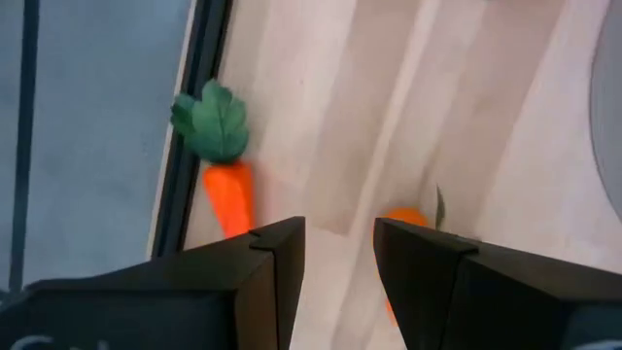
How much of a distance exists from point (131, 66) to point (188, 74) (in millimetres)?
1172

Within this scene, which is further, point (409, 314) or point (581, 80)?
point (581, 80)

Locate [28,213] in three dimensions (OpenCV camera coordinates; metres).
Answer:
(-1.316, 0.161, 1.436)

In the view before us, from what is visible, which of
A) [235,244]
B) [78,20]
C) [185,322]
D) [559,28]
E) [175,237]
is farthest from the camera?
[78,20]

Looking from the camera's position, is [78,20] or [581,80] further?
[78,20]

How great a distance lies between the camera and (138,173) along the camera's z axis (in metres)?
1.285

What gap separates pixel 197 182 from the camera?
0.293 meters

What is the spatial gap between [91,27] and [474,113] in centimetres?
149.8

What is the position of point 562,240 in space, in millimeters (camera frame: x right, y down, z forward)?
(189, 47, 237)

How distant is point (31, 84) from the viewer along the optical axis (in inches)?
52.20

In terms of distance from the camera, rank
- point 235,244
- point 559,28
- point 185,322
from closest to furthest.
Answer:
point 185,322 → point 235,244 → point 559,28

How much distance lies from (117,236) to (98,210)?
13.8cm

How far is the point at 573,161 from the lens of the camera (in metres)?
0.228

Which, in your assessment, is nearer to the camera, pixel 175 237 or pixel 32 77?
pixel 175 237

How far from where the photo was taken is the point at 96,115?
1.282m

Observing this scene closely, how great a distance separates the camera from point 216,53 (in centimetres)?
26.9

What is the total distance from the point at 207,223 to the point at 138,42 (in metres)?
1.205

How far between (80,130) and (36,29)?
44.0cm

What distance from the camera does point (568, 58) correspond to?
0.719 ft

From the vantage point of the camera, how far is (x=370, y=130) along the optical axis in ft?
0.836

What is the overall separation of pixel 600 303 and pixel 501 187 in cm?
22.8

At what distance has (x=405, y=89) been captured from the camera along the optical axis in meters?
0.245

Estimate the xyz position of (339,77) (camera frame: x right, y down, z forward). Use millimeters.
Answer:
(21, -82, 254)
